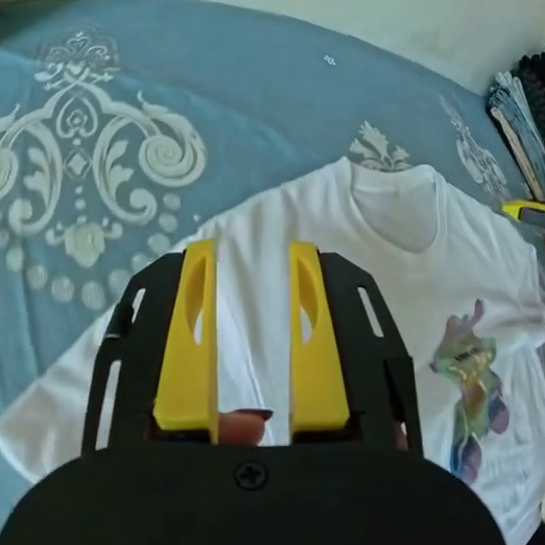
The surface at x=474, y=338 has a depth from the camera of 13.1 in.
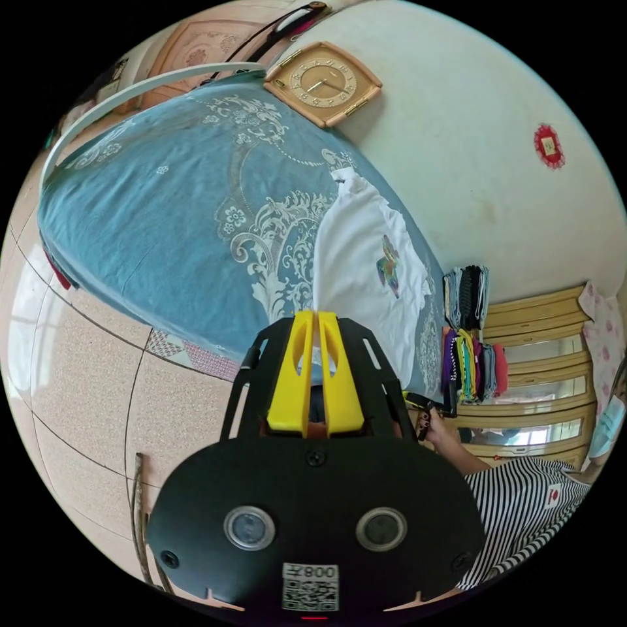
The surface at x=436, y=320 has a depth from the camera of 35.8 in.
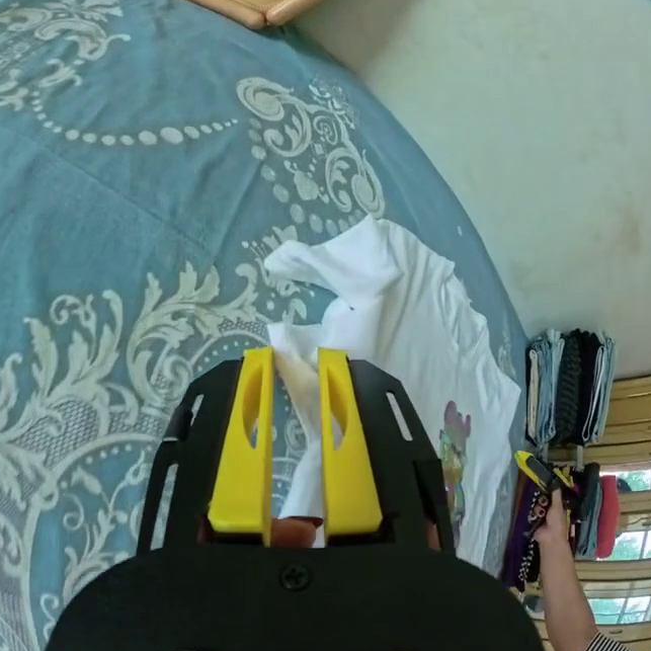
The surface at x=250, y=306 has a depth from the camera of 7.8 in.
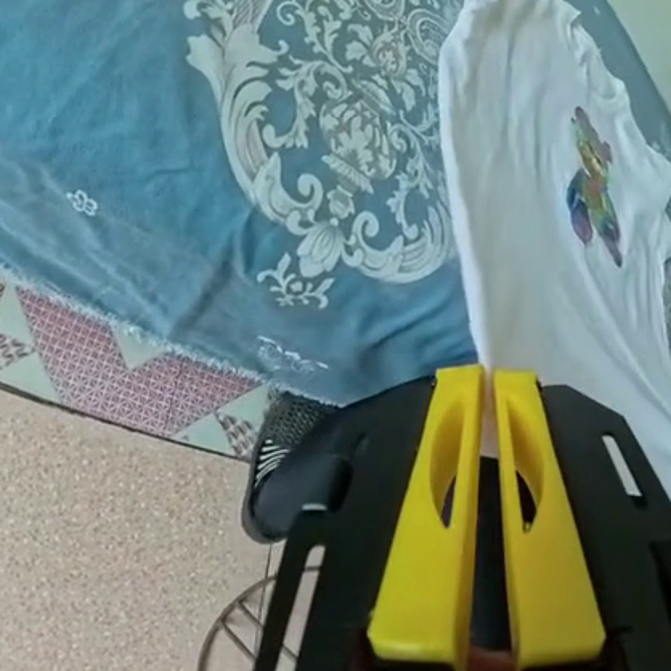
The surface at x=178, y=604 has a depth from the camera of 25.8 in.
